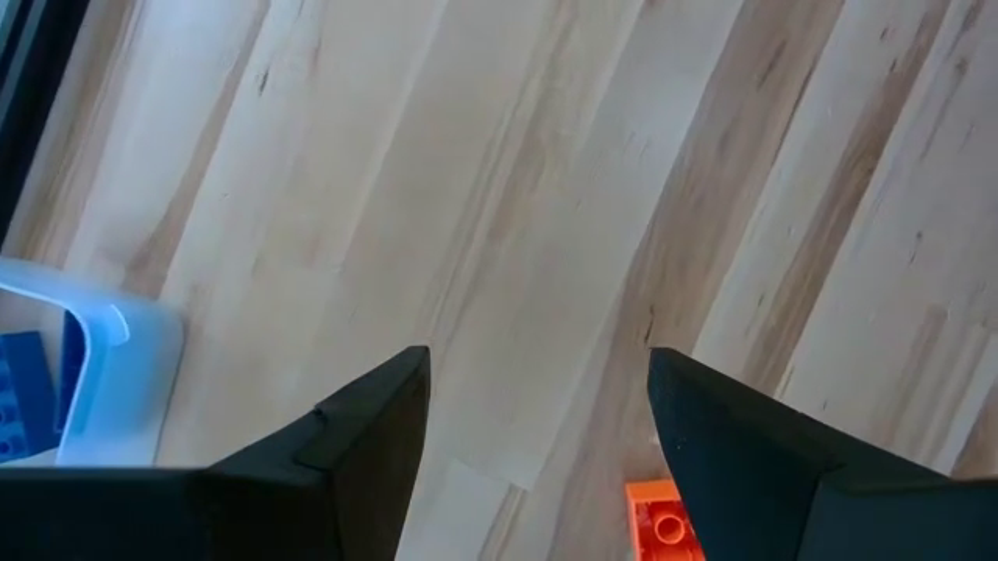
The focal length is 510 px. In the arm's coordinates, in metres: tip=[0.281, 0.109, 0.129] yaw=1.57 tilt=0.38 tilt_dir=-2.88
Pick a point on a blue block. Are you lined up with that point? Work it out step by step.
Blue block: at (28, 437)
Where the gripper would land: (553, 327)
Offset right in the image ≈ -0.272 m
Offset up in the image ≈ -0.057 m
Image right, in the arm's axes = (cos(yaw), sin(yaw)) = (cos(1.57), sin(1.57)) = (0.001, 1.000)
Image up, in the arm's axes = (-sin(yaw), cos(yaw)) = (-1.000, 0.001)
Move = offset right × image right + offset up × image up = -0.272 × (0.001, 1.000) + (-0.057) × (-1.000, 0.001) = (0.057, -0.272) m
Goal = tip + move = (0.281, 0.109) + (0.057, -0.272) = (0.338, -0.163) m
Length of the move = √(0.057² + (-0.272)²) = 0.278 m
Lined up (within 0.02 m)? 0.278 ≥ 0.02, so no
